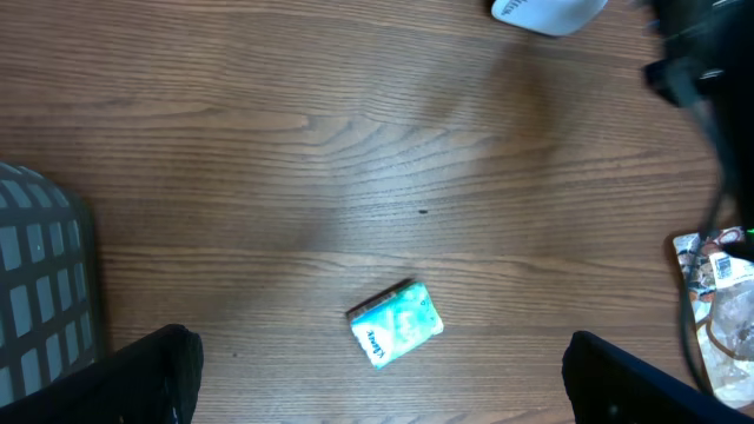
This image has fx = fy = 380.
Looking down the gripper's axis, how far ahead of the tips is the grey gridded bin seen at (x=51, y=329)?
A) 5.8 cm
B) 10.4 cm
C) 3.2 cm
B
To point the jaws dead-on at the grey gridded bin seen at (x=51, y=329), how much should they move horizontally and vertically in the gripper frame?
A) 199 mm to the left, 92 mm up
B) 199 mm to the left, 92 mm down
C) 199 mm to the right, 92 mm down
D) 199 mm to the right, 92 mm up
B
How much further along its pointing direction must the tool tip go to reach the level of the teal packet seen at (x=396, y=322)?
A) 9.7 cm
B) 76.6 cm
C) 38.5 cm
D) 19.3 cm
D
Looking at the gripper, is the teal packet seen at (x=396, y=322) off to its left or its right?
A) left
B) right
B
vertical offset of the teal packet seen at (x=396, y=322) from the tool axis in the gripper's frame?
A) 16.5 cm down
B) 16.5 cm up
A
